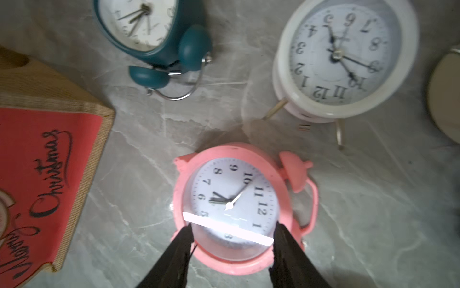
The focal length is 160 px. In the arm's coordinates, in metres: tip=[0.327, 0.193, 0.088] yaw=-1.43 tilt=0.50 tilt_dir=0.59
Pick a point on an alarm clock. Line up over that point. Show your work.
Alarm clock: pixel (230, 197)
Where the gripper would land: (242, 204)
Error right in the image: about -0.010 m
Error up in the image: about 0.005 m
Image right, in the arm's axes = (cos(yaw), sin(yaw)) = (cos(-1.43), sin(-1.43)) = (0.140, -0.990)
Image up, in the arm's axes = (-sin(yaw), cos(yaw)) = (0.990, 0.140)
Move = error right * image right + error up * image up = -0.010 * (0.140, -0.990) + 0.005 * (0.990, 0.140) = (0.004, 0.011) m
Goal = tip + move = (0.327, 0.193) + (0.004, 0.011) = (0.331, 0.204) m
Distance to move = sqrt(0.004^2 + 0.011^2) = 0.012 m
Lined up to begin with (within 0.02 m)? 0.012 < 0.02, so yes
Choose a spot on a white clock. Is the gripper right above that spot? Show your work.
White clock: pixel (348, 44)
Where the gripper would land: (242, 204)
Error right in the image: about 0.076 m
Error up in the image: about 0.114 m
Image right, in the arm's axes = (cos(yaw), sin(yaw)) = (cos(-1.43), sin(-1.43)) = (0.140, -0.990)
Image up, in the arm's axes = (-sin(yaw), cos(yaw)) = (0.990, 0.140)
Move = error right * image right + error up * image up = 0.076 * (0.140, -0.990) + 0.114 * (0.990, 0.140) = (0.123, -0.059) m
Goal = tip + move = (0.327, 0.193) + (0.123, -0.059) = (0.450, 0.134) m
Distance to move = sqrt(0.123^2 + (-0.059)^2) = 0.136 m
Lined up (within 0.02 m)? 0.136 >= 0.02, so no
